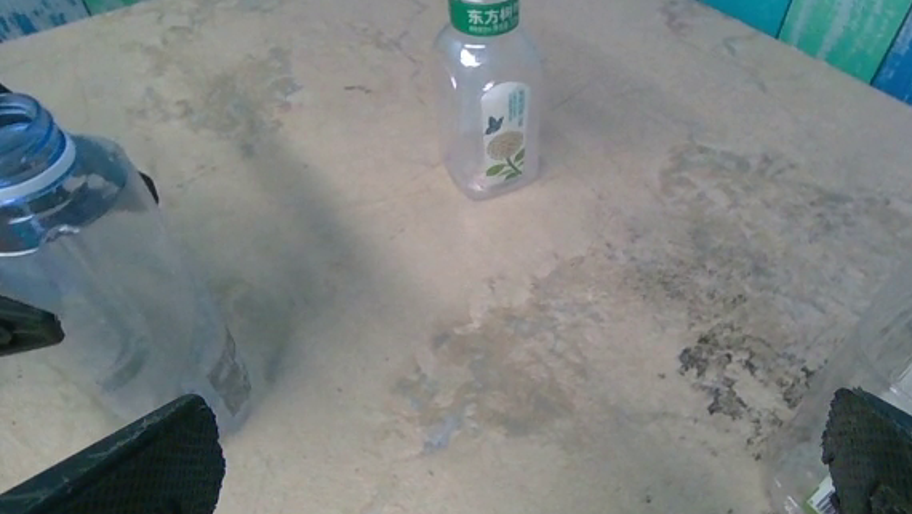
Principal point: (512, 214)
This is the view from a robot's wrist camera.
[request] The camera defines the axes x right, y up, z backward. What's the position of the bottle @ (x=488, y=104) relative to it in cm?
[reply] (-1.3, 6.3, -36.1)
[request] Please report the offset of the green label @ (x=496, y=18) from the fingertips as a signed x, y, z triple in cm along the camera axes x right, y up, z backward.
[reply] (-1.0, 13.7, -24.0)
